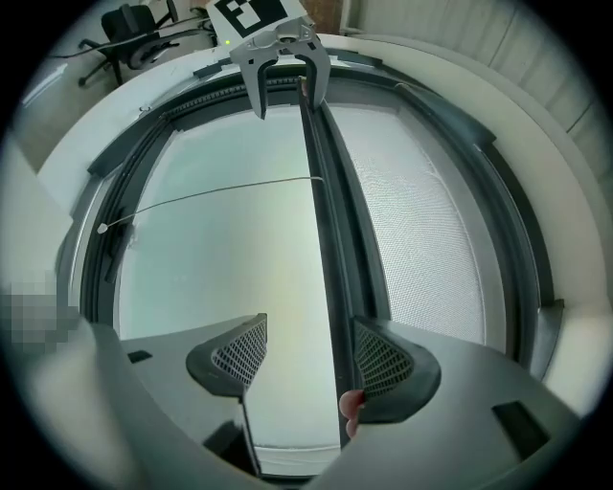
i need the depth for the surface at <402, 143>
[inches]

Close to 11.4 in.

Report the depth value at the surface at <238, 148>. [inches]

It's 10.2 in away.

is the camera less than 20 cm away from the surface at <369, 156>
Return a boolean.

False

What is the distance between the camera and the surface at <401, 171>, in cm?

About 25.3 cm from the camera.

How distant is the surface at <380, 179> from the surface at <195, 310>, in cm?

My estimate is 37.2 cm.

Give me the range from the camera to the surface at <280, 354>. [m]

I'd say 0.152 m.

